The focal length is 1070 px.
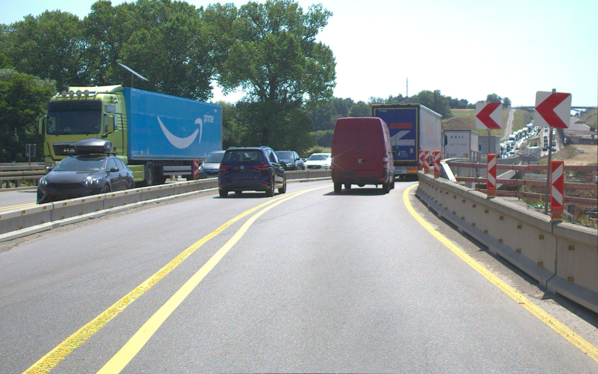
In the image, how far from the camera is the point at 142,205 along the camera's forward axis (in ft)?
90.0

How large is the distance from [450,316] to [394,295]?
1.40 m

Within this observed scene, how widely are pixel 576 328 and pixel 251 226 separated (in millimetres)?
12243

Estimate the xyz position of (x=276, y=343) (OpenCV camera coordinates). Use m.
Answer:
(-0.18, 1.35, 9.06)

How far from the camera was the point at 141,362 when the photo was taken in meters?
8.17

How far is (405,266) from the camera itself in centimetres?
1484

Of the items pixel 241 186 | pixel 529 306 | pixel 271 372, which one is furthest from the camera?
pixel 241 186

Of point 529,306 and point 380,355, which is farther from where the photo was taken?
point 529,306

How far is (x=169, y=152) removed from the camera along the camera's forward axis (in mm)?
46138

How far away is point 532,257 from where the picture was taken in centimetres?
1424

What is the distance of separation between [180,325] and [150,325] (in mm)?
277

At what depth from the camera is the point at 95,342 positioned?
29.1 ft

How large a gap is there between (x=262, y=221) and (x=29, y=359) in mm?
15160

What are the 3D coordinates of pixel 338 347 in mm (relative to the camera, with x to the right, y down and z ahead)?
(346, 1351, 8847)

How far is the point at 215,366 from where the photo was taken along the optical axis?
8030 millimetres

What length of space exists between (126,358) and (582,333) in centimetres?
427

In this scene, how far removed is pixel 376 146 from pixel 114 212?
13.5 meters

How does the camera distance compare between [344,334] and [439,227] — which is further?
[439,227]

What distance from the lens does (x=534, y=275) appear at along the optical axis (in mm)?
13612

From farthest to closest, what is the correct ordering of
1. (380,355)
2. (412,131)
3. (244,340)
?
(412,131), (244,340), (380,355)

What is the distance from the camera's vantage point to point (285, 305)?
36.4 ft

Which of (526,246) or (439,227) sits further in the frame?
(439,227)

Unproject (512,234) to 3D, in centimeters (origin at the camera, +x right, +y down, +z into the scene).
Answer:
(321, 76, 1590)
